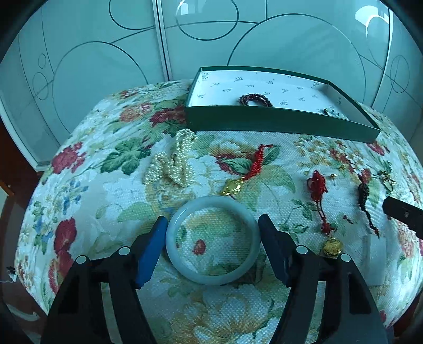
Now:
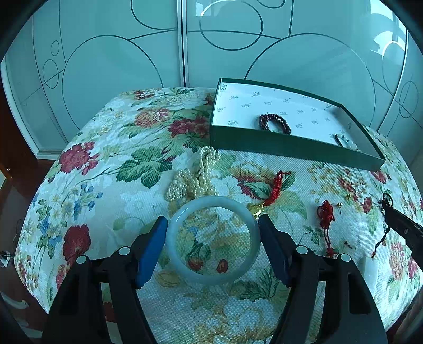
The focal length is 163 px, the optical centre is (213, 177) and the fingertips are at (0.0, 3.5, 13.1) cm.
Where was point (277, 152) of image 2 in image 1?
[258, 127]
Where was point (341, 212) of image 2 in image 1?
[336, 184]
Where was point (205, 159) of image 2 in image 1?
[182, 140]
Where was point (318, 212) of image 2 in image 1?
[308, 185]
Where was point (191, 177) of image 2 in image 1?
[167, 160]
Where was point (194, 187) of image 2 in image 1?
[168, 167]
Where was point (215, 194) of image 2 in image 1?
[191, 172]
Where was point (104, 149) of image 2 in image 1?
[91, 146]
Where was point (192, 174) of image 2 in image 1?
[169, 156]
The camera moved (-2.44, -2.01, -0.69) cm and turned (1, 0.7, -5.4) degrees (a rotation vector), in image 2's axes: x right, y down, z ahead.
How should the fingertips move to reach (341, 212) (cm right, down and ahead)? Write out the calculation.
Same point in image 1: (336, 184)
Lens distortion: too large to triangulate
Depth by eye ≈ 14.9 cm
Right of the camera ≈ 15.7 cm
Down from the camera ≈ 4.3 cm
Offset = (right, down, depth) - fingertips = (15.7, 4.3, 14.9) - (0.0, 3.5, 13.1) = (15.7, 0.8, 1.8) cm
If I closed now, would that point be between the fingertips? no
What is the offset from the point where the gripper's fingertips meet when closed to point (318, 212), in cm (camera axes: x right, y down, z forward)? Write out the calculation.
Same point in image 1: (308, 185)
Lens distortion: too large to triangulate
Depth by eye ≈ 15.1 cm
Right of the camera ≈ 11.7 cm
Down from the camera ≈ 4.0 cm
Offset = (right, down, depth) - fingertips = (11.7, 4.0, 15.1) - (0.0, 3.5, 13.1) = (11.7, 0.5, 2.0) cm
If I closed now, would that point be between the fingertips? no
